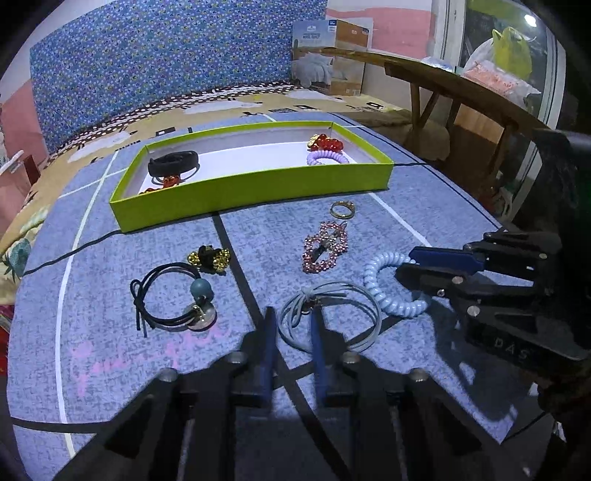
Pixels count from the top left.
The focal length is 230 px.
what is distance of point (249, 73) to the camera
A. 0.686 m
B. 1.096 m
B
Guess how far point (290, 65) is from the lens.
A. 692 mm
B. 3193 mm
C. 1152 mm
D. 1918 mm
C
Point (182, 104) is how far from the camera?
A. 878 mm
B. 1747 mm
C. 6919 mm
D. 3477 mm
A
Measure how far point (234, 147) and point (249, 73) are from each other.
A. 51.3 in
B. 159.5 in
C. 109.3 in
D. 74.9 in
A
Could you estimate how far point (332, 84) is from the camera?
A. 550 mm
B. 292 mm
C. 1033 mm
C
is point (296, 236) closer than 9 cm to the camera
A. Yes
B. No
B
